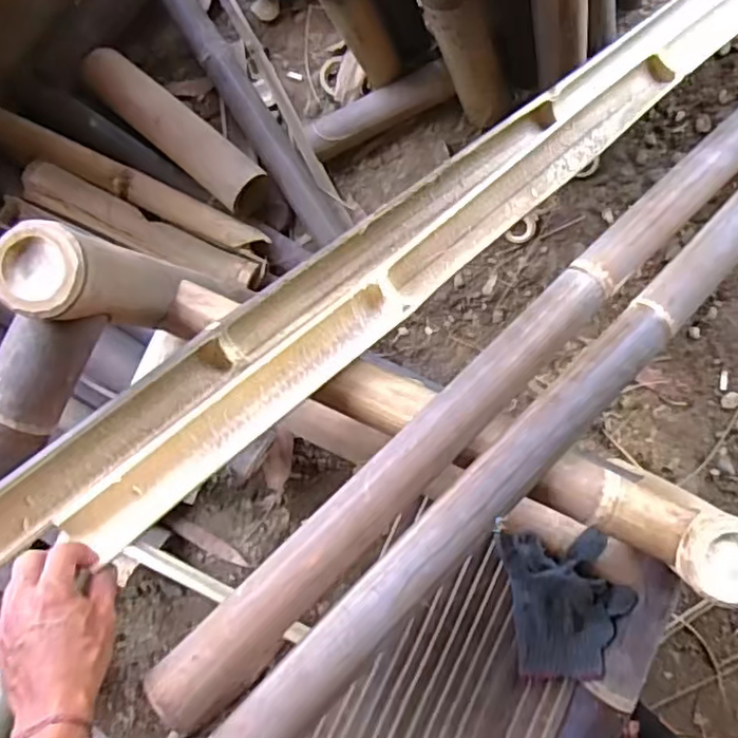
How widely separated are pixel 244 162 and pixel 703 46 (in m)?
0.70

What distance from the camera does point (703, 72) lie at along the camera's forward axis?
1038mm

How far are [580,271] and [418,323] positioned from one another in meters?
0.45

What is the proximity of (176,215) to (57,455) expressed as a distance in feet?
1.94

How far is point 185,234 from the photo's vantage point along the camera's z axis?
3.664 ft

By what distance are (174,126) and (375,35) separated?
0.36 m

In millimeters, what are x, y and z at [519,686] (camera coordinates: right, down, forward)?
(174, 355, 795)

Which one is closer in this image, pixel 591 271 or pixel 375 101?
pixel 591 271

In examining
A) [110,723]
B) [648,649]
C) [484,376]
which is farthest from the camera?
[110,723]

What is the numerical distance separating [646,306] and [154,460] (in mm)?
516

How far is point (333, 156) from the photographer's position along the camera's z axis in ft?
3.55

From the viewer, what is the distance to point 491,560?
80.4 cm

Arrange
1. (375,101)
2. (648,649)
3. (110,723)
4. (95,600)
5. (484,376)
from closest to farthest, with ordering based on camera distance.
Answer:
(95,600), (484,376), (648,649), (375,101), (110,723)

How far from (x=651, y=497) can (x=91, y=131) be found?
3.325 feet

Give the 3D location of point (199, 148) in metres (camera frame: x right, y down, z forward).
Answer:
(-0.273, -0.362, 1.079)

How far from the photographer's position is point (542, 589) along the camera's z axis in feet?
2.56

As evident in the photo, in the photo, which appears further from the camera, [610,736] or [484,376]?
[610,736]

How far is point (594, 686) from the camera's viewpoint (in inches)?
30.53

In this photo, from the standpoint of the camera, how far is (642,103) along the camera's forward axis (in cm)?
80.4

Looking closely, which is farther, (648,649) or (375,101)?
(375,101)

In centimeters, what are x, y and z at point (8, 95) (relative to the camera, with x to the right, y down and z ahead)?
(-62.0, -47.9, 116.2)

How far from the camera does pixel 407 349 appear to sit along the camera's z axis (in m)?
1.14

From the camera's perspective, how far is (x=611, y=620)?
76.7cm
